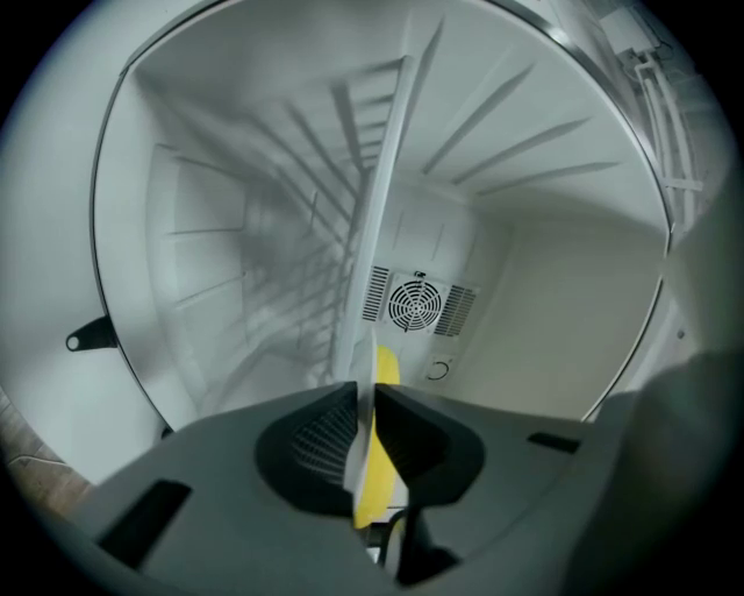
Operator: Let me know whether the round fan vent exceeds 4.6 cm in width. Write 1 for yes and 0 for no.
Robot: 1
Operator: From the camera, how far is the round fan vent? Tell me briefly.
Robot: It's 25.7 cm away.
